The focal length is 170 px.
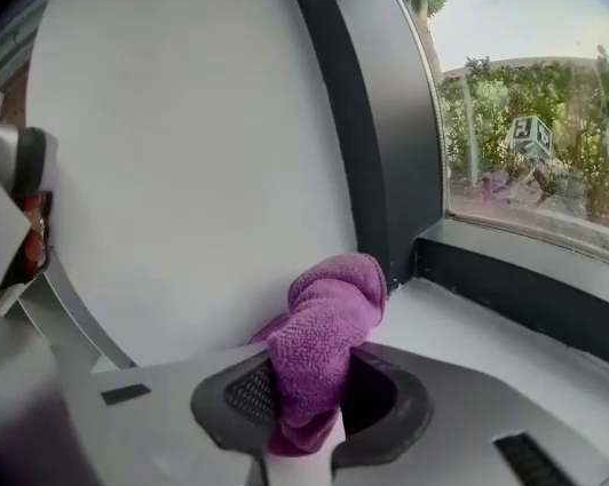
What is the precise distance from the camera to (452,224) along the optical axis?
0.515 ft

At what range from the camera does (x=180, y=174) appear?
107 mm

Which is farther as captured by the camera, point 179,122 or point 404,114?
point 404,114

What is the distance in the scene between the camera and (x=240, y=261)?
5.47 inches

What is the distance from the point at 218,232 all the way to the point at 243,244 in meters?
0.022

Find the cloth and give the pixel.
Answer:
(322, 336)

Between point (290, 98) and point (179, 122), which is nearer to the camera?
point (179, 122)

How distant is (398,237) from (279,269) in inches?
4.50

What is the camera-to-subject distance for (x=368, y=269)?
0.349ft

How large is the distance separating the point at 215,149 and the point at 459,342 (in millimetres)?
241

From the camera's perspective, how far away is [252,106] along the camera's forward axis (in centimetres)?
11.3

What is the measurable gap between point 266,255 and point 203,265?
5.2cm

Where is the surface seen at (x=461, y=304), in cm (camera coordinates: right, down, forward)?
(14.9, 5.8, 12.3)

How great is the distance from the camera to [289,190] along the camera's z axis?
14.1 cm

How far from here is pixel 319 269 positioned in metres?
0.107

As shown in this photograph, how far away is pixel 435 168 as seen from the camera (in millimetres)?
156

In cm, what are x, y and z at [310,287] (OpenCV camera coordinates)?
(0.4, 2.6, 10.0)

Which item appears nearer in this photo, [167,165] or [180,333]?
[167,165]
